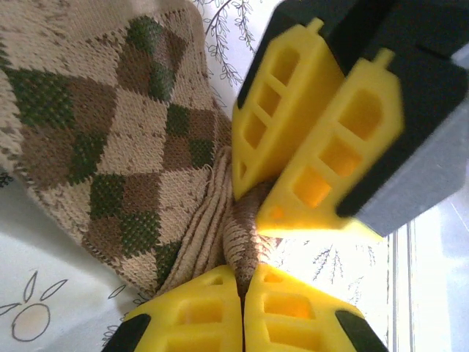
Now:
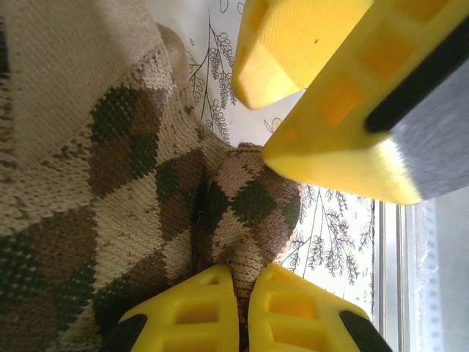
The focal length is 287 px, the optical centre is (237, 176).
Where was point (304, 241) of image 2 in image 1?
hidden
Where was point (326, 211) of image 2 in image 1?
hidden
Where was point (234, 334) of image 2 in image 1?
on the gripper
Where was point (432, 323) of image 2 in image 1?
out of view
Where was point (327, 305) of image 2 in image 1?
on the gripper
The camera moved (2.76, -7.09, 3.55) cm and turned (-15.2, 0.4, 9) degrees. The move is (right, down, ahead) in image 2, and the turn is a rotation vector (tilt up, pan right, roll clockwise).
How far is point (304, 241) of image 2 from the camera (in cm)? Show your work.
Same point in image 1: hidden, so can't triangulate
Depth by eye ≈ 14.9 cm
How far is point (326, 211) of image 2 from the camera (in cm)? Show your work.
Same point in image 1: hidden, so can't triangulate
Depth by eye ≈ 16.5 cm
